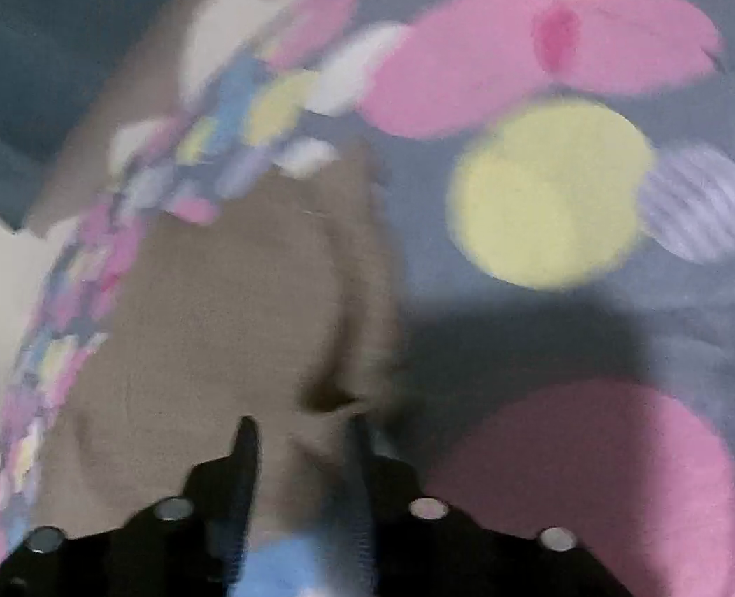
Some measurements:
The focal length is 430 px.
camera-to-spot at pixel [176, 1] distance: 554 mm
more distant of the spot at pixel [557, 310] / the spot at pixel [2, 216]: the spot at pixel [2, 216]
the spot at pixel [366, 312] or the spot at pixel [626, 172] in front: the spot at pixel [626, 172]
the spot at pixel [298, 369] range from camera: 221 mm
